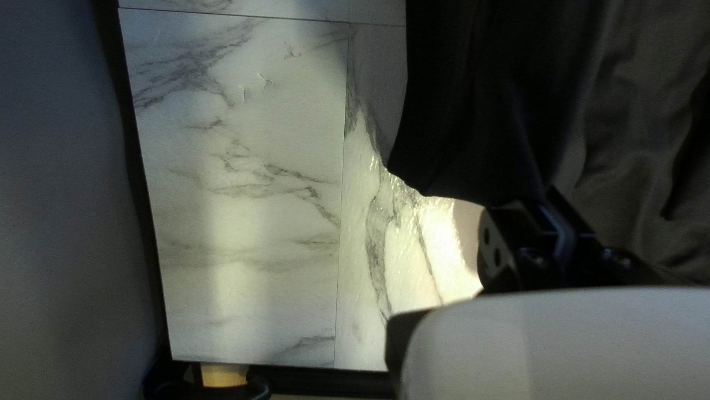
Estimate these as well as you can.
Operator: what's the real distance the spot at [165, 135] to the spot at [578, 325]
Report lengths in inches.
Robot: around 12.1 inches
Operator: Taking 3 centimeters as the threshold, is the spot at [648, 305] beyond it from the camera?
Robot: yes
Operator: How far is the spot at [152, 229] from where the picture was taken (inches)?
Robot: around 13.3 inches
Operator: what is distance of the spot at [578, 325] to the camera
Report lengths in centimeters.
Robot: around 7.0 centimeters
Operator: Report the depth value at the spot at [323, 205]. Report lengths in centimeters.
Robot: around 32.5 centimeters
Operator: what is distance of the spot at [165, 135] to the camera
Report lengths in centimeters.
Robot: around 30.3 centimeters
